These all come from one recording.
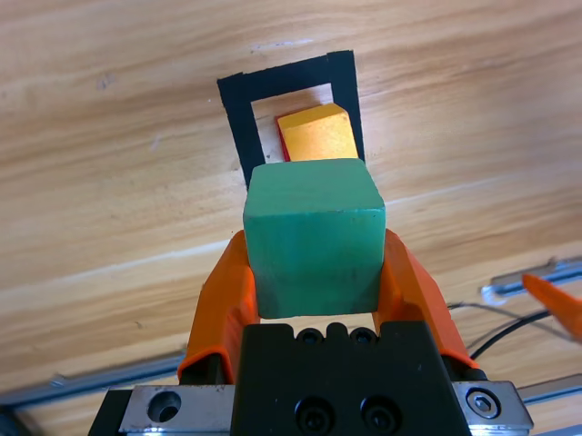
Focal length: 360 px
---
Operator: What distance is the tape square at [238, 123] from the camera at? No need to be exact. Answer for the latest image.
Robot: about 0.28 m
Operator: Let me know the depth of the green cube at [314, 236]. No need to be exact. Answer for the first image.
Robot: about 0.11 m
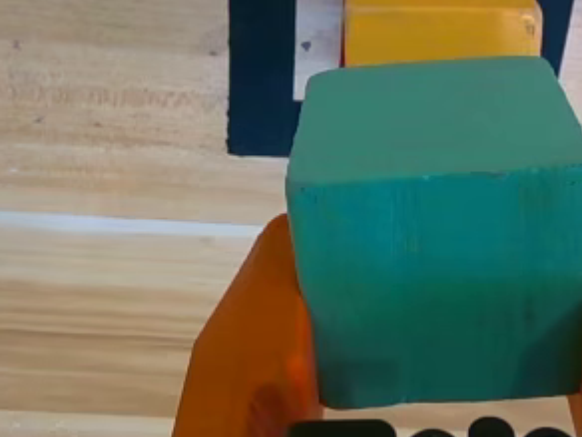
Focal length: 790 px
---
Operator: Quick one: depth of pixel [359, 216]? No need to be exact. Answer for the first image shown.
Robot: about 0.10 m
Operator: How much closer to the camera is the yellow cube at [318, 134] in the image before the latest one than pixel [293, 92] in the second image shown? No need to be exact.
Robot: 0.04 m
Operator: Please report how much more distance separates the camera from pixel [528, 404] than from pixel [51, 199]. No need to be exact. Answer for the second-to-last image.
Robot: about 0.18 m
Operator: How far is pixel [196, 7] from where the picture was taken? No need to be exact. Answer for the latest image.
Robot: about 0.23 m
